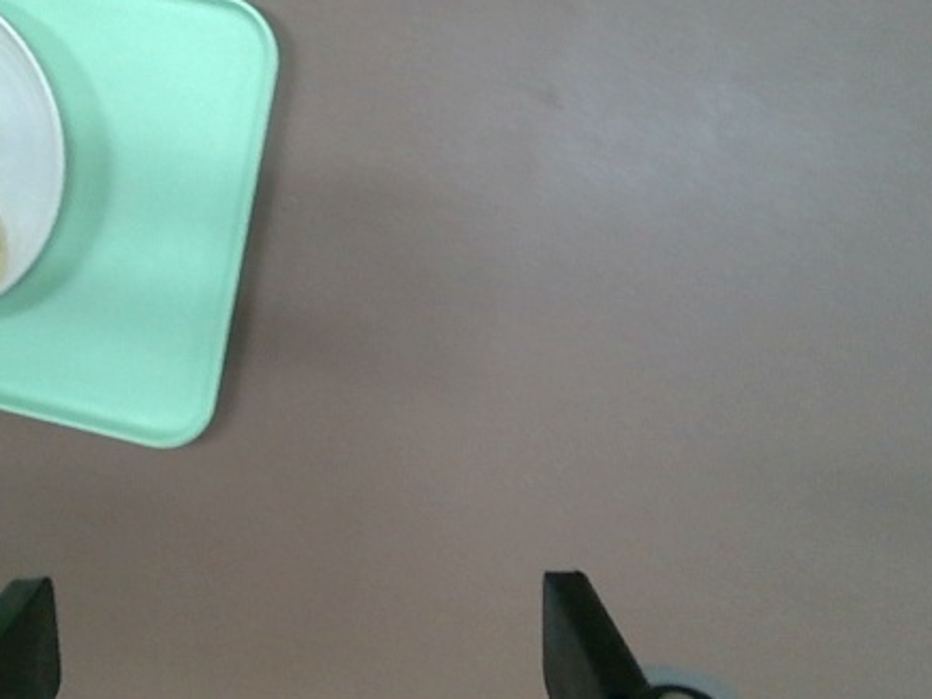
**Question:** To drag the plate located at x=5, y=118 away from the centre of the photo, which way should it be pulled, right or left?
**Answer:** Left.

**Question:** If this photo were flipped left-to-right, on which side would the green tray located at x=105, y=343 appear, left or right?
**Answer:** Right.

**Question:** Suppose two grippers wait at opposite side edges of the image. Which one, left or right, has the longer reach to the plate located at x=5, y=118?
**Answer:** Right.

